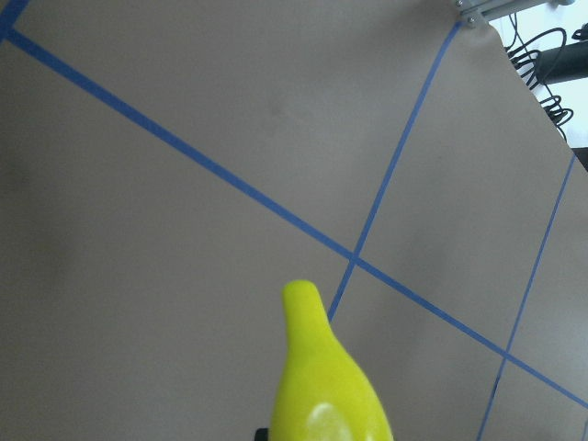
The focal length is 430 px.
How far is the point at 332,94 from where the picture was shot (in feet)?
1.681

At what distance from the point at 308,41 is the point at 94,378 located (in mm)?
410

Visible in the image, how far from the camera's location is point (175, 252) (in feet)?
1.319

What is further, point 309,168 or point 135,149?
point 309,168

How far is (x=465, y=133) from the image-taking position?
2.158 ft

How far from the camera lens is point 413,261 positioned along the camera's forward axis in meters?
0.588

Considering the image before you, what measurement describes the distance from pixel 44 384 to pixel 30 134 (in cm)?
20.1

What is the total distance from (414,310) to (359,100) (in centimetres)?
29.1

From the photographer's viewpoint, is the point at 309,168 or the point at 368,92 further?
the point at 368,92

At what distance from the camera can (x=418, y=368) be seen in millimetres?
590

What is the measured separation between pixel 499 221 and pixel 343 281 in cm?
34.9

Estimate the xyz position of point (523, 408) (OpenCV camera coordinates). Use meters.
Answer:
(0.400, 0.325, 0.740)

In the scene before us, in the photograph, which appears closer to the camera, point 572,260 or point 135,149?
point 135,149

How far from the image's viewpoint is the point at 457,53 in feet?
2.107

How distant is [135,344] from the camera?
0.381m

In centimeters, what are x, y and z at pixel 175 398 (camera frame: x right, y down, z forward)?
(-11.1, 16.5, 40.0)

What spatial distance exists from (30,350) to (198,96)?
26.6 cm

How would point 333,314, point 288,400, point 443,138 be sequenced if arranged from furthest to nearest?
1. point 443,138
2. point 333,314
3. point 288,400

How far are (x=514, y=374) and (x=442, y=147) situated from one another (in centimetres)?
41.6

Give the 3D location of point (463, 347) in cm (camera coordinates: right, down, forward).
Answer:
(25.8, 19.1, 64.8)

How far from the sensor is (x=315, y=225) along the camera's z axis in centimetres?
49.5

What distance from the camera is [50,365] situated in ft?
1.128

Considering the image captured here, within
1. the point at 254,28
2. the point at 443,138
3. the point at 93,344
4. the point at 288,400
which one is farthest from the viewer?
the point at 443,138
